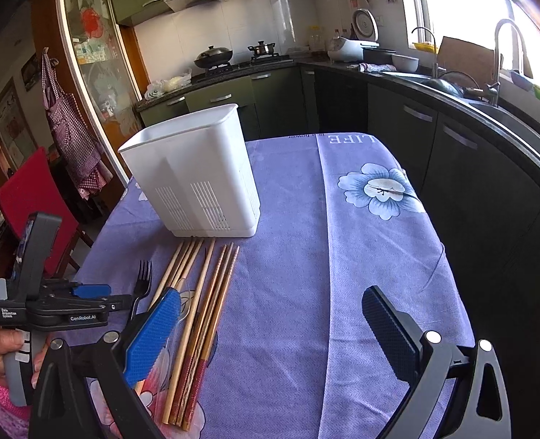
Tell me if the chopsticks seen at <201, 316> is nearer to the camera than 90 millimeters. -> No
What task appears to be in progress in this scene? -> Utensils on the table appear to be being sorted or tidied using hand-held grippers.
the point at <360, 313> vs the point at <422, 230>, which is further away -> The point at <422, 230>
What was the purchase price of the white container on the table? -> The price of the white container cannot be determined from the photo.
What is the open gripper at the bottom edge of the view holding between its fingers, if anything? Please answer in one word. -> Nothing
Report the point-to-point distance between the point at <174, 148> and the chopsticks seen at <201, 316>. -> About 175 millimeters
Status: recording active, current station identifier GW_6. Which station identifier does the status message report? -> The status message reports the station identifier GW_6.
camera to the holder seen at <198, 179> distance pls -> About 224 millimeters
